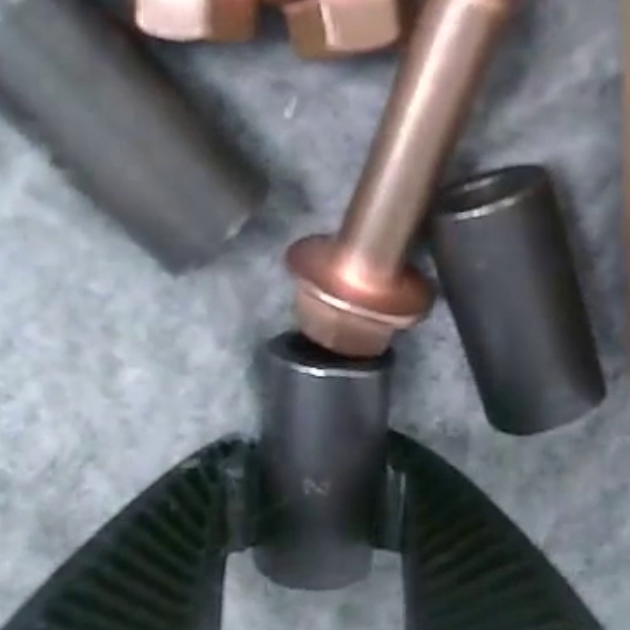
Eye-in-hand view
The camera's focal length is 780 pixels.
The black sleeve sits 4in from the camera.
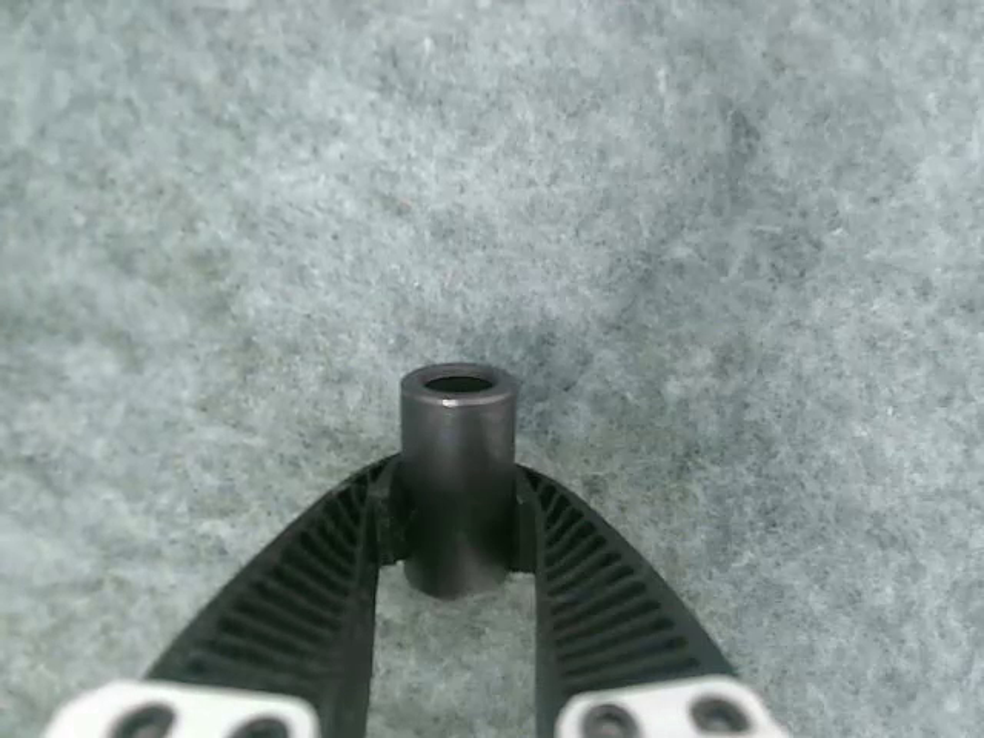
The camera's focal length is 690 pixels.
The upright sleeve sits 4in from the camera.
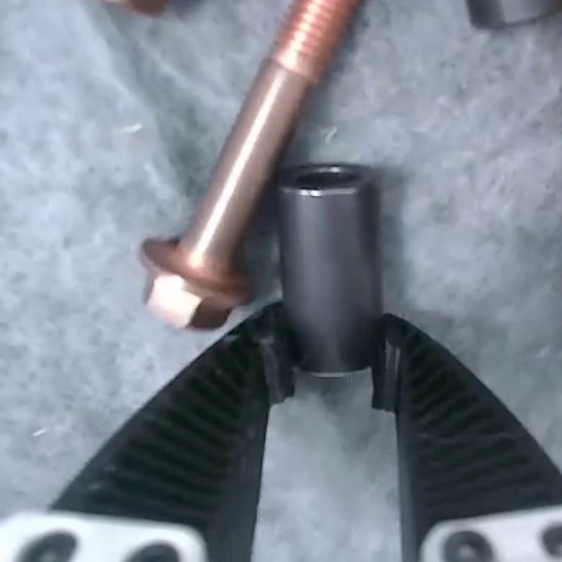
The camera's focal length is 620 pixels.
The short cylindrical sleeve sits 4in from the camera.
